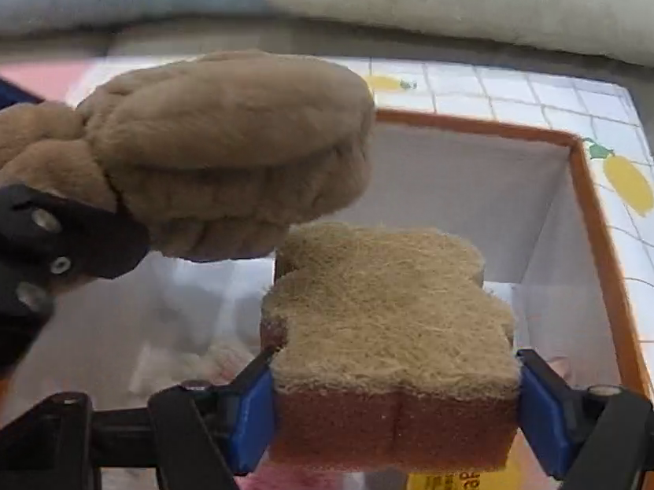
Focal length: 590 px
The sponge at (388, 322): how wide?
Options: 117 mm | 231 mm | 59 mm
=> 59 mm
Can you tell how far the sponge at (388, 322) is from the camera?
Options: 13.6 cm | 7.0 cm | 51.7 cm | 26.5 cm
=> 13.6 cm
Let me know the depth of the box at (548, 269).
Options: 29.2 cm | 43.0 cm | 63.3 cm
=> 29.2 cm
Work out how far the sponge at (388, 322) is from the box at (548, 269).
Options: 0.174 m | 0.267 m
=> 0.174 m
